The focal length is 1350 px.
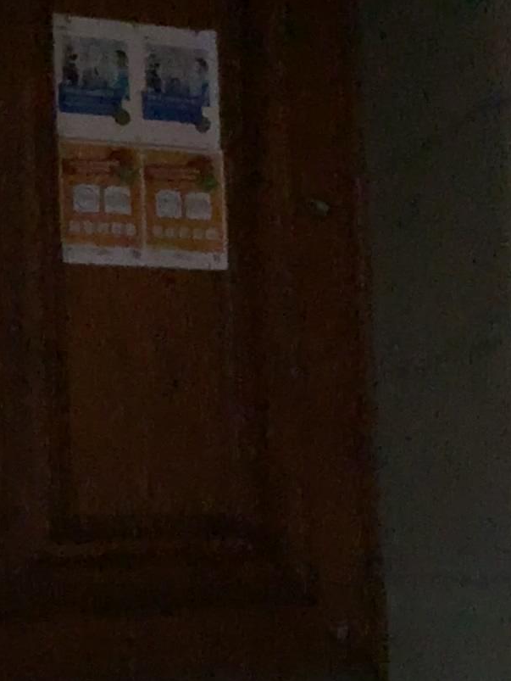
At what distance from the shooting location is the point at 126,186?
329 centimetres

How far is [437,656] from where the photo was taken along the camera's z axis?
311 cm

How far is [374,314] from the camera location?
11.2 feet

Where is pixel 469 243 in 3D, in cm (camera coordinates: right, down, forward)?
(48, -21, 305)

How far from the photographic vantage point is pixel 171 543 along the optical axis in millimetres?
3189

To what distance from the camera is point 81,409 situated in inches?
125

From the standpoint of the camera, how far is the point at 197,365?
10.8ft

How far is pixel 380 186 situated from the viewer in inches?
131

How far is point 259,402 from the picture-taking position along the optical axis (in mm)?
3354

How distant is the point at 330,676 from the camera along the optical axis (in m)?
3.30
